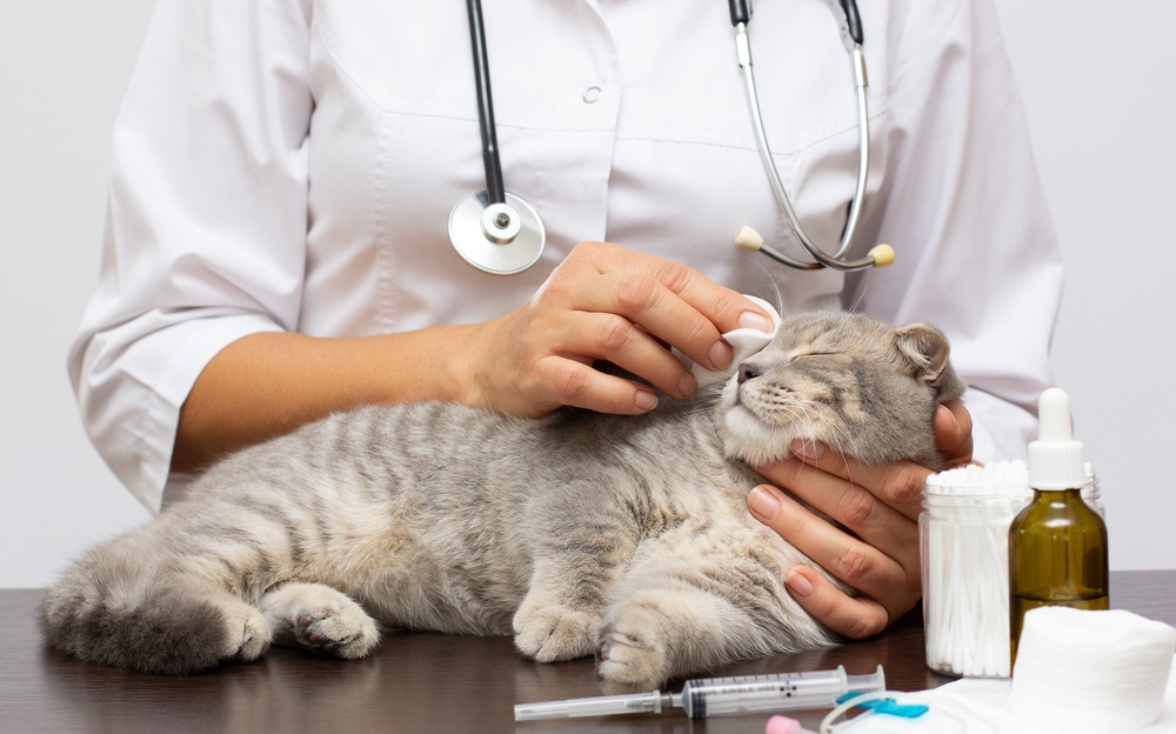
Question: How long is the syringe, measured along its longest visible side?
Answer: It's 5.2 in long.

Question: I'm wondering whether the stethoscope chest piece is less wide than 4 in.
Answer: yep

Question: What's the camera depth reading for the stethoscope chest piece?
Answer: About 26.9 in.

Question: What width must the gripper clear to close on the amber dropper bottle?
Answer: My estimate is 1.3 in.

Question: Which one is physically bigger: the amber dropper bottle, or the bottle white cap?
Answer: I'd go with the amber dropper bottle.

Question: Can I get the width of the bottle white cap?
Answer: Something like 0.7 in.

Question: The cotton swab container at [970, 565] length?
Answer: About 3.1 in, I think.

Question: How far is it from the syringe at [720, 698] over to the cotton swab container at [970, 565]?
Answer: About 4.4 in, straight-line.

